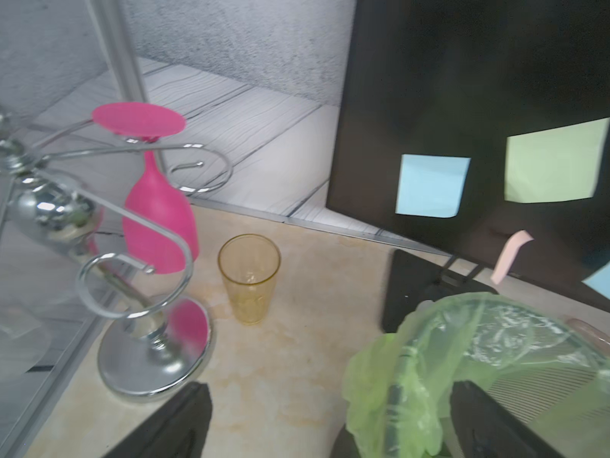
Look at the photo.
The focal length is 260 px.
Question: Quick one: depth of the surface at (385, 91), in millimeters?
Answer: about 272 mm

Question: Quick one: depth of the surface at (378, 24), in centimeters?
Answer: about 24.0 cm

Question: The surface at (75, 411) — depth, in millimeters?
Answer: about 322 mm

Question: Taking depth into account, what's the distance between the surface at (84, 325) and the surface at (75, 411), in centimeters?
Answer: about 10.5 cm

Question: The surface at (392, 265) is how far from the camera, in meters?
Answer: about 0.519 m

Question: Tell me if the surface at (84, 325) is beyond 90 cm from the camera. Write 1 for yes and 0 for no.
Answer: 0

